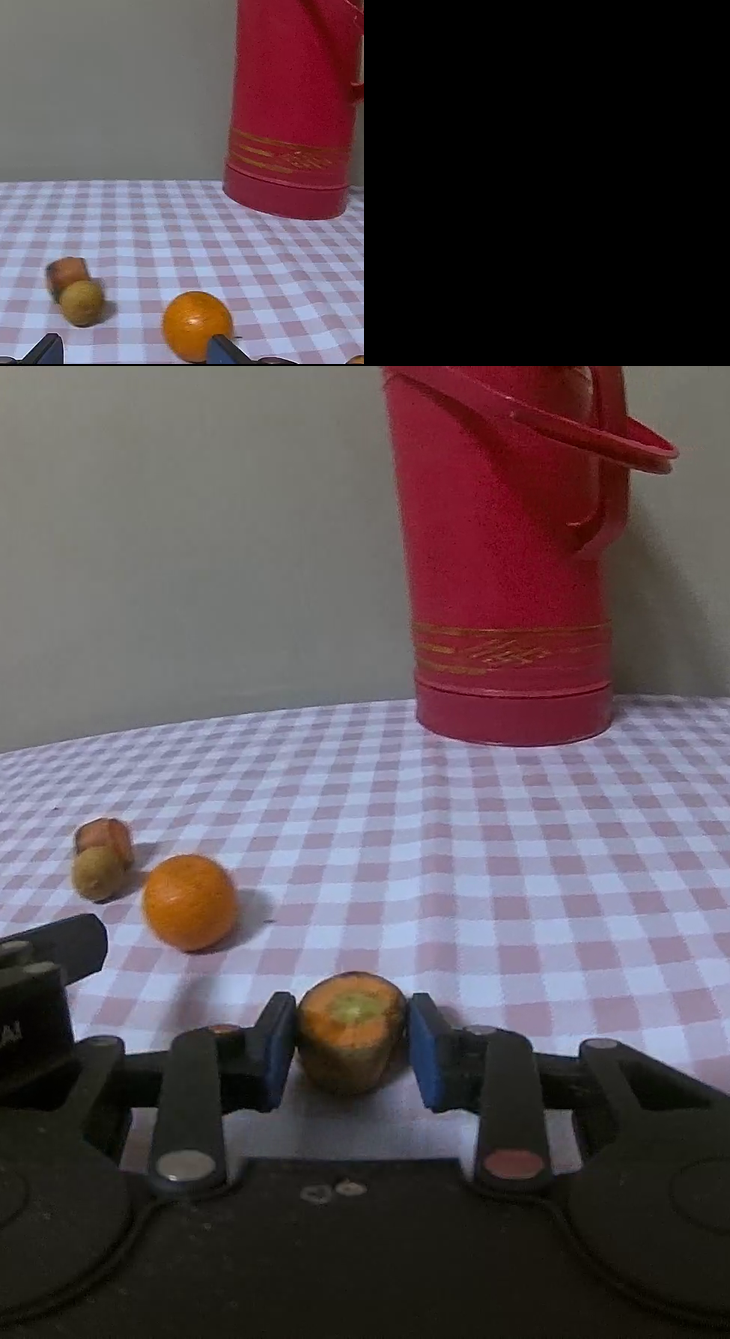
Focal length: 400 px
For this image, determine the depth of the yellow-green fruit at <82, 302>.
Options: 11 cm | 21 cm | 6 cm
21 cm
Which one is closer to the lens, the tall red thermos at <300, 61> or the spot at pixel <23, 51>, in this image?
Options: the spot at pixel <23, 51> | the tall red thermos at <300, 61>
the tall red thermos at <300, 61>
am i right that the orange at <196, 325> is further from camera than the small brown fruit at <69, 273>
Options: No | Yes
No
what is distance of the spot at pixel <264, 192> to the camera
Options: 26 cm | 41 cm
41 cm
